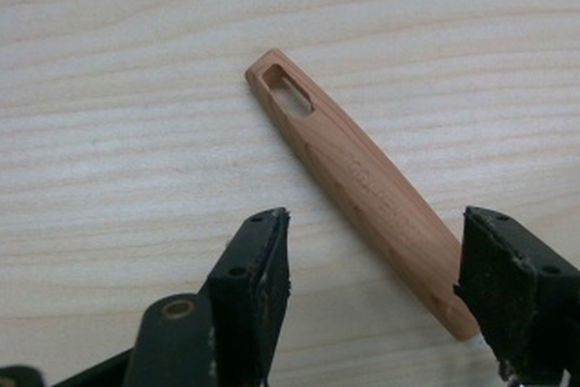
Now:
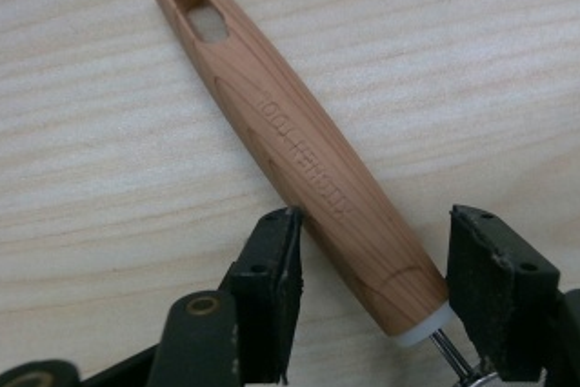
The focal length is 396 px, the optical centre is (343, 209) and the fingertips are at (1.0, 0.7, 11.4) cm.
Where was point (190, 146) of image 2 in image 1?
[267, 179]
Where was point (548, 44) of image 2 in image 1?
[543, 131]
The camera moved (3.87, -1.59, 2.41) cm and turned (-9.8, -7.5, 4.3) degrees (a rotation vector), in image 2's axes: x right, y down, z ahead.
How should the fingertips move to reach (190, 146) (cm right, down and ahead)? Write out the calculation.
Match in image 1: (267, 179)
Lens distortion: small
Without the rotation = (267, 179) rotated by (9.8, 7.5, -4.3) degrees = (314, 114)
Parallax in x = 314 - 190 = 124 px
Pixels from centre = 314 - 343 = -29 px
Depth = (focal length * move right - pixels from centre * move ahead) / parallax = (396 * 3.87 - (-29) * 2.41) / 124 = (1532.52 - (-69.89)) / 124 = 1602.41 / 124 = 12.9 cm
Right of the camera = (x - centre x) * depth / focal length = (190 - 343) * 12.9 / 396 = -5.0 cm
Down from the camera = (y - centre y) * depth / focal length = (146 - 209) * 12.9 / 396 = -2.1 cm
Offset = (right, down, depth) - fingertips = (-5.0, -2.1, 12.9) - (1.0, 0.7, 11.4) = (-6.0, -2.8, 1.5) cm
Is that point where the fingertips would close? no
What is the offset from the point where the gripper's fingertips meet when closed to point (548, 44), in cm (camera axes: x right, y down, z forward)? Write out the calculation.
Match in image 1: (543, 131)
Lens distortion: small
Without the rotation = (543, 131) rotated by (9.8, 7.5, -4.3) degrees = (617, 28)
Parallax in x = 617 - 548 = 69 px
Pixels from centre = 617 - 343 = 274 px
Depth = (focal length * move right - pixels from centre * move ahead) / parallax = (396 * 3.87 - 274 * 2.41) / 69 = (1532.52 - 660.34) / 69 = 872.18 / 69 = 12.6 cm
Right of the camera = (x - centre x) * depth / focal length = (548 - 343) * 12.6 / 396 = 6.5 cm
Down from the camera = (y - centre y) * depth / focal length = (44 - 209) * 12.6 / 396 = -5.2 cm
Offset = (right, down, depth) - fingertips = (6.5, -5.2, 12.6) - (1.0, 0.7, 11.4) = (5.5, -5.9, 1.2) cm
Is that point where the fingertips would close? no
